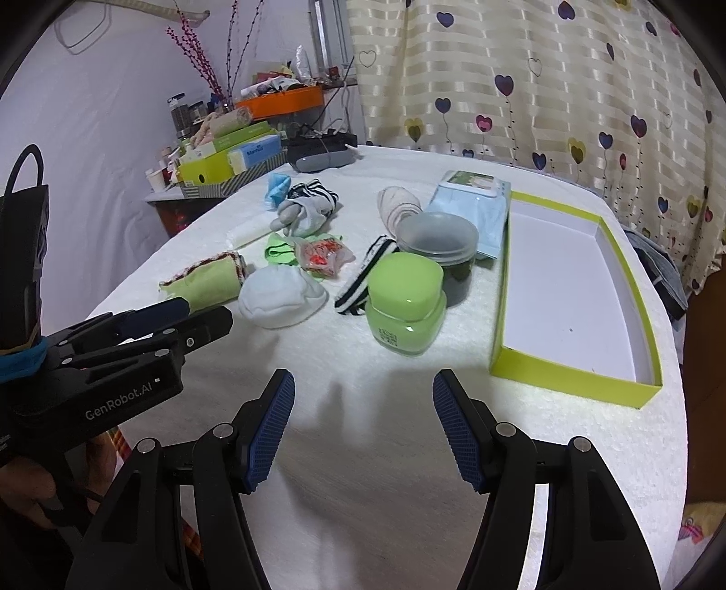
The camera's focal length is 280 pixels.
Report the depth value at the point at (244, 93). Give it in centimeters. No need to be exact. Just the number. 69
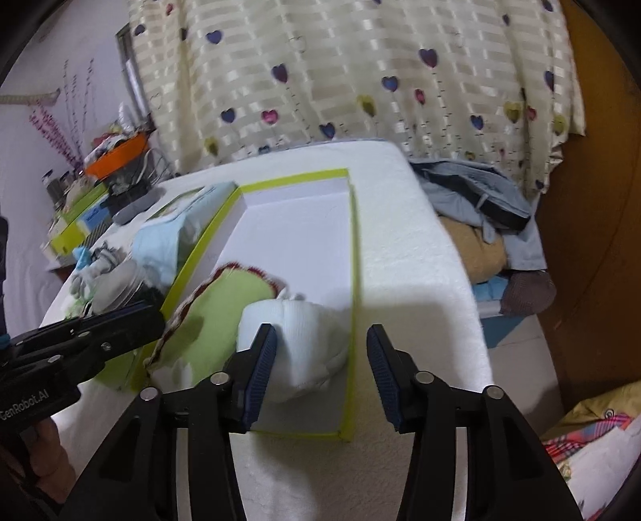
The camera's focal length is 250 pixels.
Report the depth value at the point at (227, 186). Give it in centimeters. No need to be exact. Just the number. 29
